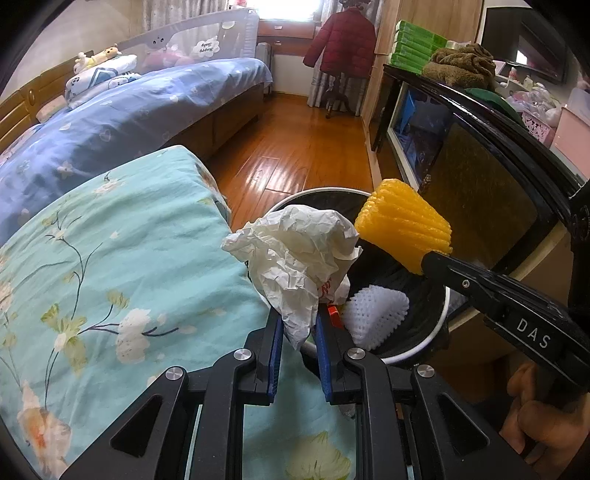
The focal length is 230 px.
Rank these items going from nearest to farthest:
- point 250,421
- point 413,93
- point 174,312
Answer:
point 250,421 → point 174,312 → point 413,93

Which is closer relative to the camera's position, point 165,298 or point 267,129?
point 165,298

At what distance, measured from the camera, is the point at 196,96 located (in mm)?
637

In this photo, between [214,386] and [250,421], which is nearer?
[214,386]

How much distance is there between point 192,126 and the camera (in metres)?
0.71

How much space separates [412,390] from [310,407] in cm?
6.4

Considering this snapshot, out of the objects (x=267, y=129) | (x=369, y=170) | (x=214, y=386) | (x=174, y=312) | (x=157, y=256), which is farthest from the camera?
(x=267, y=129)

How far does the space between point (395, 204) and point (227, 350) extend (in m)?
0.14

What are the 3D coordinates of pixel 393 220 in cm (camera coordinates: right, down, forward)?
(6.3, -2.2, 14.1)

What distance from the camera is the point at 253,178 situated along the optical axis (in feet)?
3.34

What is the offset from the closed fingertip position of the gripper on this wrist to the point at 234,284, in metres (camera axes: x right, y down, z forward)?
(-0.040, -0.016, 0.012)

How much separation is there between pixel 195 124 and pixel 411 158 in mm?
833

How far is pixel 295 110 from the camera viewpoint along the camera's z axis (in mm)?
1764

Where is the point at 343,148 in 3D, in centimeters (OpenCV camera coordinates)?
(29.7, -67.9, 134.5)

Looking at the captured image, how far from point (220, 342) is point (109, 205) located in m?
0.19

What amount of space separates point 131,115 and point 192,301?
23.98 inches

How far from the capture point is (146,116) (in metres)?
0.45

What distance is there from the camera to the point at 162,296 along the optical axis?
12.9 centimetres

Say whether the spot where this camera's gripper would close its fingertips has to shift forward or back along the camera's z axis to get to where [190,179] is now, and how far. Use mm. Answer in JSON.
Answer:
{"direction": "forward", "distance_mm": 70}

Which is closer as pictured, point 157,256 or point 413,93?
point 157,256

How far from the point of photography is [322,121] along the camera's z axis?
5.410 ft

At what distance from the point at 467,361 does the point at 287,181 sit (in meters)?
0.97

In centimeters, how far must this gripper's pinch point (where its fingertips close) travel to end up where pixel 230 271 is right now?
5.3

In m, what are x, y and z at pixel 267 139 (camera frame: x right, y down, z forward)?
(-0.185, -0.716, 1.301)

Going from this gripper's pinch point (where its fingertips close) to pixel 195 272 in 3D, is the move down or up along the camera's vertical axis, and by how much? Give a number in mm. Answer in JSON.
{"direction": "up", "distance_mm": 22}

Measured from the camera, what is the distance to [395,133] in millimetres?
895

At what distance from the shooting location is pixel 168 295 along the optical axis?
0.427ft
